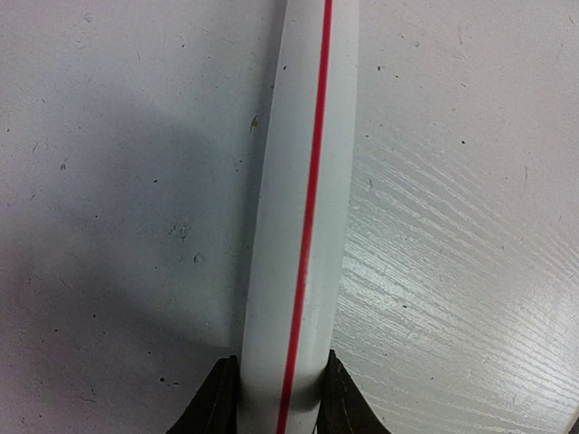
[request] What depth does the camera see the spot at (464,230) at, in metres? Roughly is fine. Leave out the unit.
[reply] 0.10
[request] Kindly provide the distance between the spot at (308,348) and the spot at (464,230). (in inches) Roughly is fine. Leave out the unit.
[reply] 3
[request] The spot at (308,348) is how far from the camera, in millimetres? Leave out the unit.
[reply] 86
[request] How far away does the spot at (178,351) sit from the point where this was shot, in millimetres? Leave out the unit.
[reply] 93
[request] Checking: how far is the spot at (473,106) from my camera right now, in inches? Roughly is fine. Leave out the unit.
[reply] 4
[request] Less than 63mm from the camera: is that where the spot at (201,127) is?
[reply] no
